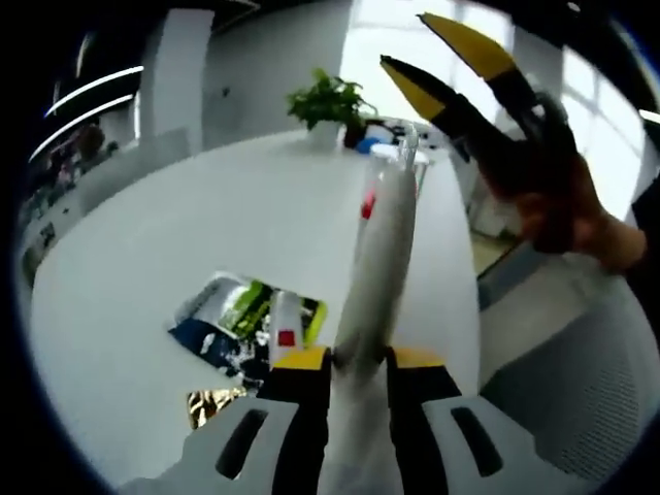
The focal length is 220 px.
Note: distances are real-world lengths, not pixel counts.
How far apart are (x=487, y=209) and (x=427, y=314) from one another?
6.658ft

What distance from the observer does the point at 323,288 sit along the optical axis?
0.250m

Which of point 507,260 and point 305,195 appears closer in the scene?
point 507,260

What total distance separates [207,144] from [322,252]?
3.271m

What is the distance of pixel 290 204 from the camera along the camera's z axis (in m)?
0.406

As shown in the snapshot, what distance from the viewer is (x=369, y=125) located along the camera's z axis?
0.860 m

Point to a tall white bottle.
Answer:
(380, 242)

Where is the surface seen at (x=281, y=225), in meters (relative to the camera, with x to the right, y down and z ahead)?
(-0.116, -0.046, 0.345)

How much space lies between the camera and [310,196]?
1.464 feet

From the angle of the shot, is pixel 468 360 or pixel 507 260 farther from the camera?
pixel 507 260

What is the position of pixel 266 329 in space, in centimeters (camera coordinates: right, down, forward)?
(-8.3, 7.4, 19.3)

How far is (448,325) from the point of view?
222mm

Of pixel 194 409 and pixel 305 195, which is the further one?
pixel 305 195

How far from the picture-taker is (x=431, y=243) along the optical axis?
349mm

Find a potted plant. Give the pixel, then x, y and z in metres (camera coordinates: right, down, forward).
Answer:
(330, 103), at (-0.086, -0.614, 0.742)

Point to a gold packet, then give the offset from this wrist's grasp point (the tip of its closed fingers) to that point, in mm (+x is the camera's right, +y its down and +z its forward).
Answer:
[211,404], offset (-115, 77, -1)

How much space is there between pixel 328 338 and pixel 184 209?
41.4 cm

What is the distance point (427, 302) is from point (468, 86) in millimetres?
2328

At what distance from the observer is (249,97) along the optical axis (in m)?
1.955

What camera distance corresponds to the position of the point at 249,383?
5.80 inches
